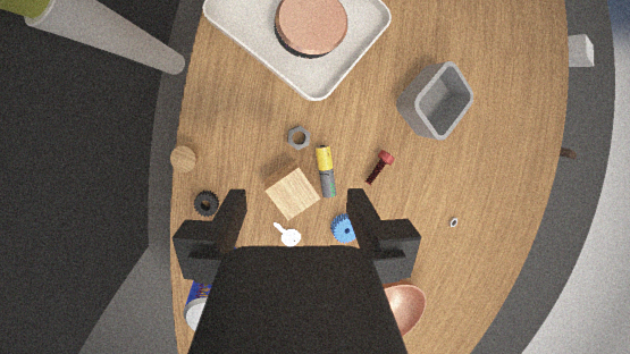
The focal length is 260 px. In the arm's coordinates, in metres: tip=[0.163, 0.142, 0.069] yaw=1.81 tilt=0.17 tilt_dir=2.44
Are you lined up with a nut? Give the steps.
Nut: pixel (303, 142)
Spot straight below the gripper: (278, 155)
Gap right in the picture: about 0.030 m
Gap up in the picture: about 0.017 m
Picture right, in the arm's axes = (cos(yaw), sin(yaw)) = (cos(1.81), sin(1.81)) = (-0.237, 0.972)
Picture up, in the arm's axes = (-sin(yaw), cos(yaw)) = (-0.972, -0.237)
Move = gap right * picture right + gap up * picture up = 0.030 * (-0.237, 0.972) + 0.017 * (-0.972, -0.237) = (-0.024, 0.025) m
Goal = tip + move = (0.163, 0.142) + (-0.024, 0.025) = (0.139, 0.167) m
Distance to move = sqrt((-0.024)^2 + 0.025^2) = 0.035 m
Lined up (within 0.02 m)? 0.035 >= 0.02, so no
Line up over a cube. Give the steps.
Cube: pixel (291, 190)
Spot straight below the gripper: (278, 155)
Gap right in the picture: about 0.010 m
Gap up in the picture: about -0.030 m
Picture right, in the arm's axes = (cos(yaw), sin(yaw)) = (cos(1.81), sin(1.81)) = (-0.237, 0.972)
Picture up, in the arm's axes = (-sin(yaw), cos(yaw)) = (-0.972, -0.237)
Move = gap right * picture right + gap up * picture up = 0.010 * (-0.237, 0.972) + (-0.030) * (-0.972, -0.237) = (0.027, 0.017) m
Goal = tip + move = (0.163, 0.142) + (0.027, 0.017) = (0.190, 0.159) m
Distance to move = sqrt(0.027^2 + 0.017^2) = 0.032 m
Lined up to begin with (within 0.02 m)? 0.032 >= 0.02, so no
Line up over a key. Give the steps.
Key: pixel (288, 235)
Spot straight below the gripper: (278, 155)
Gap right in the picture: about 0.011 m
Gap up in the picture: about -0.110 m
Picture right, in the arm's axes = (cos(yaw), sin(yaw)) = (cos(1.81), sin(1.81)) = (-0.237, 0.972)
Picture up, in the arm's axes = (-sin(yaw), cos(yaw)) = (-0.972, -0.237)
Move = gap right * picture right + gap up * picture up = 0.011 * (-0.237, 0.972) + (-0.110) * (-0.972, -0.237) = (0.104, 0.037) m
Goal = tip + move = (0.163, 0.142) + (0.104, 0.037) = (0.267, 0.179) m
Distance to move = sqrt(0.104^2 + 0.037^2) = 0.110 m
Lined up to begin with (within 0.02 m)? 0.110 >= 0.02, so no
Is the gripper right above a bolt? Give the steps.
Bolt: pixel (379, 166)
Spot straight below the gripper: (278, 155)
Gap right in the picture: about 0.131 m
Gap up in the picture: about -0.015 m
Picture right, in the arm's axes = (cos(yaw), sin(yaw)) = (cos(1.81), sin(1.81)) = (-0.237, 0.972)
Picture up, in the arm's axes = (-sin(yaw), cos(yaw)) = (-0.972, -0.237)
Move = gap right * picture right + gap up * picture up = 0.131 * (-0.237, 0.972) + (-0.015) * (-0.972, -0.237) = (-0.016, 0.131) m
Goal = tip + move = (0.163, 0.142) + (-0.016, 0.131) = (0.147, 0.273) m
Distance to move = sqrt((-0.016)^2 + 0.131^2) = 0.132 m
Lined up (within 0.02 m)? 0.132 >= 0.02, so no
